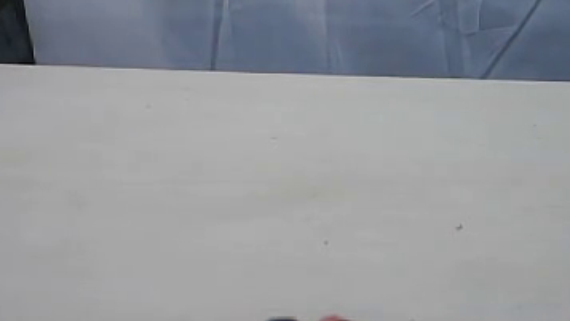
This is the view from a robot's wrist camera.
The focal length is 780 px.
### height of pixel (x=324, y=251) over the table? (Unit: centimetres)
It's 0.0 centimetres up.

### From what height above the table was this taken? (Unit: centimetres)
The camera is at 27.6 centimetres.

